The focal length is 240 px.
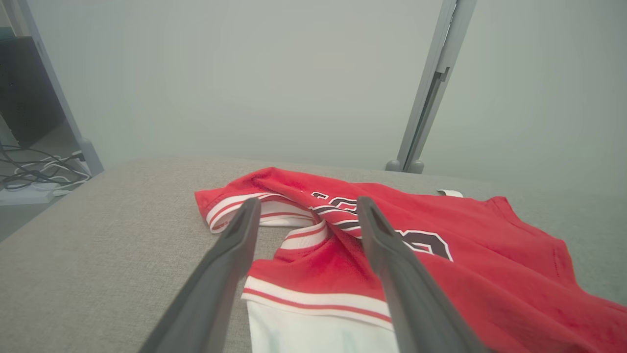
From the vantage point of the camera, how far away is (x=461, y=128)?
66.5cm

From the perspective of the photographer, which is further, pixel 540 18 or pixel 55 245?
pixel 540 18

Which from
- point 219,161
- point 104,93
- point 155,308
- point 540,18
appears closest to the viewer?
point 155,308

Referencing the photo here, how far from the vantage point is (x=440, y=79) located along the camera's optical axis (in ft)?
1.977

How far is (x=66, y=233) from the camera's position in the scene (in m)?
0.260

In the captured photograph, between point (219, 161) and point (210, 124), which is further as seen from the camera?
point (210, 124)

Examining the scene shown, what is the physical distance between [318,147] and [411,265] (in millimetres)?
644

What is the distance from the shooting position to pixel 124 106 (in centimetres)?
64.7

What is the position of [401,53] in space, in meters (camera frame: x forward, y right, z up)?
(0.566, 0.211, 0.280)

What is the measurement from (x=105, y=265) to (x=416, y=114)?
68.3 centimetres

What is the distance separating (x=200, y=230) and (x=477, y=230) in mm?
305

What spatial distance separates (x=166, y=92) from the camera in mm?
627

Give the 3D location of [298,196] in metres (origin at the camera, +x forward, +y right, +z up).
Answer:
(0.258, -0.014, -0.026)

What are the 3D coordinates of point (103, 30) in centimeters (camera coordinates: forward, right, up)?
(54.3, -48.6, 33.2)

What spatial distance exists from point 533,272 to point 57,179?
4.332ft

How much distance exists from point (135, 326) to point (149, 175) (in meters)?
0.244

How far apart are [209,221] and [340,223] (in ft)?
0.457

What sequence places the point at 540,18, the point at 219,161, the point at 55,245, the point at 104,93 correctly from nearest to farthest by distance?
the point at 55,245 < the point at 219,161 < the point at 540,18 < the point at 104,93

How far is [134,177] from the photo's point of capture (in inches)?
14.29

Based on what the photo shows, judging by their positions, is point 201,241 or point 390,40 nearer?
point 201,241

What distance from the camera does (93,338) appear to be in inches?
6.75

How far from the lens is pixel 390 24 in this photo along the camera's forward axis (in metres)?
0.534

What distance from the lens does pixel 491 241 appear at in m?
0.252
